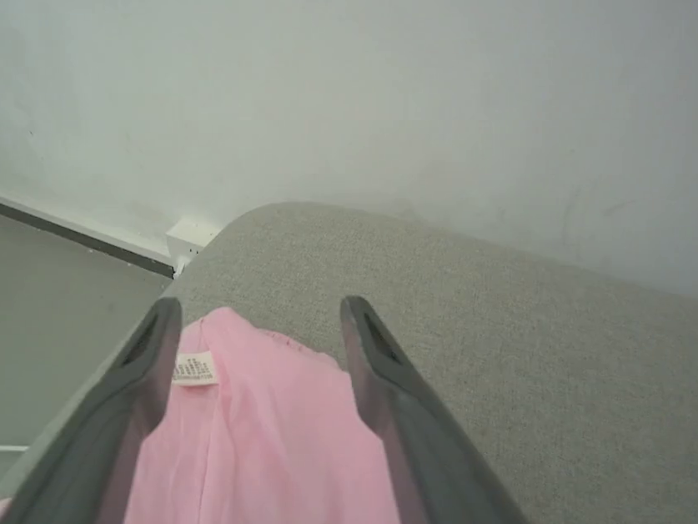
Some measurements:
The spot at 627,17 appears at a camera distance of 13.3in.
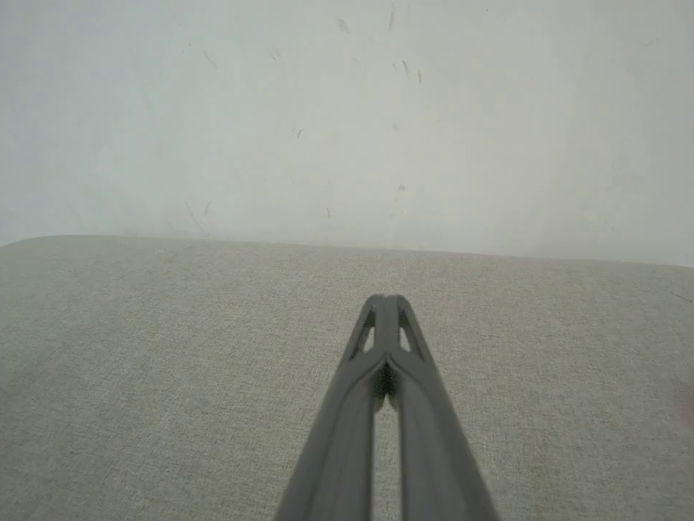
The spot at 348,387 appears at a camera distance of 2.9in.
